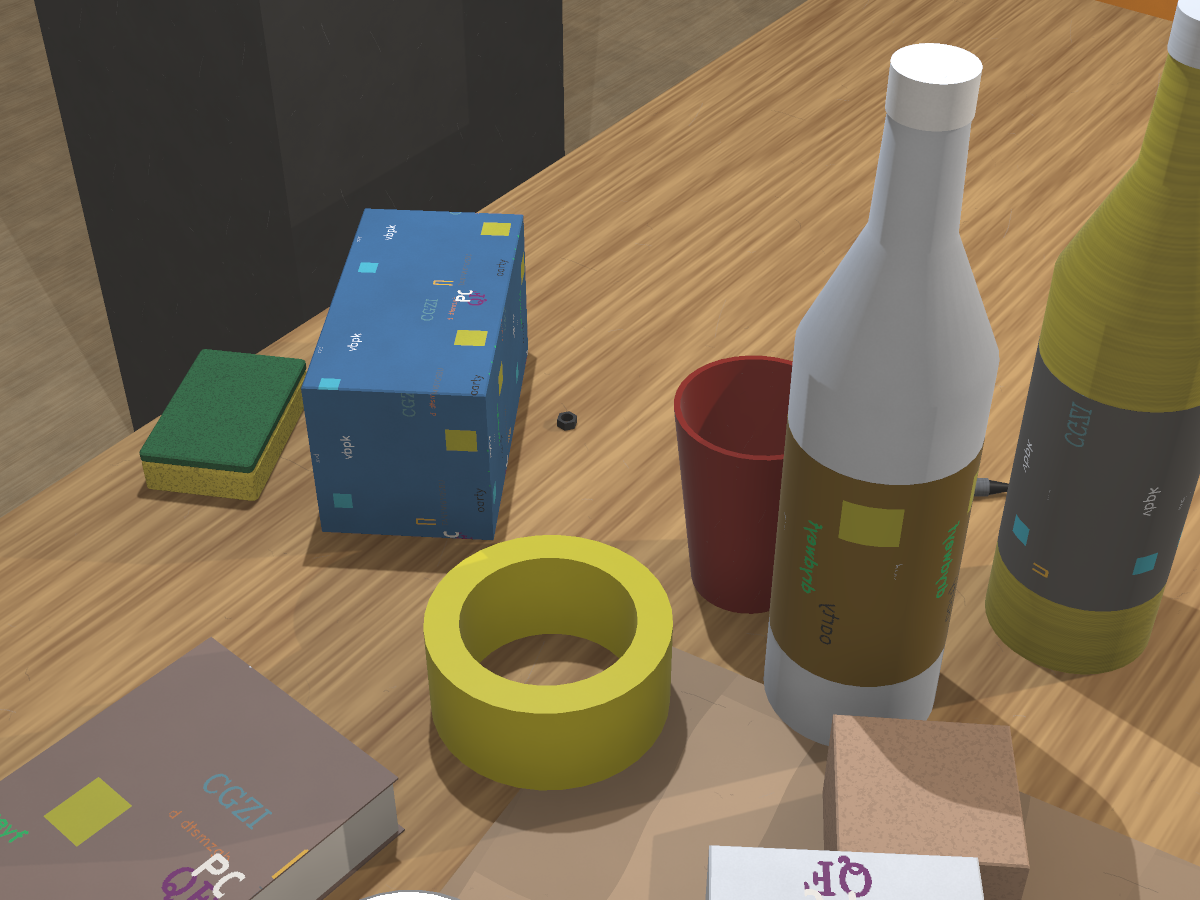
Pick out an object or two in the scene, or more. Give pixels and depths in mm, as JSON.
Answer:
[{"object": "sponge", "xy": [225, 425], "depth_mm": 837}, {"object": "cup", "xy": [733, 481], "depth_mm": 706}]

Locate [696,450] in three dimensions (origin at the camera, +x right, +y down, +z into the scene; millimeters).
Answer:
(42, 0, 708)

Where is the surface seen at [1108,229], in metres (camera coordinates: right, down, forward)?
(0.194, -0.084, 0.626)

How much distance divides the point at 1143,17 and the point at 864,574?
802 millimetres

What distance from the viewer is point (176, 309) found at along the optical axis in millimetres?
1950

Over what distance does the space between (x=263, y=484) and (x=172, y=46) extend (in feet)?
3.245

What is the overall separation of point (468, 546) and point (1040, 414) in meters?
0.284

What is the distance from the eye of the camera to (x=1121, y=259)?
0.621m

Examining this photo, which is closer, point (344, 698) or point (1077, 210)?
point (344, 698)

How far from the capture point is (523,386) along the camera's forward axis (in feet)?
2.965

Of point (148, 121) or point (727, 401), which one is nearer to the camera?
point (727, 401)

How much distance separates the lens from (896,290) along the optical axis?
57.4cm

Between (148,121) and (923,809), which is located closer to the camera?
(923,809)

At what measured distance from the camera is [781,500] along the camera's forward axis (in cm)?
66.1

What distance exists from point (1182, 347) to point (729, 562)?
0.729 feet

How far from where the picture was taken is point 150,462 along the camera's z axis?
824 mm

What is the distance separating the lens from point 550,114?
2.019 metres

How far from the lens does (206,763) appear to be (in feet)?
2.152
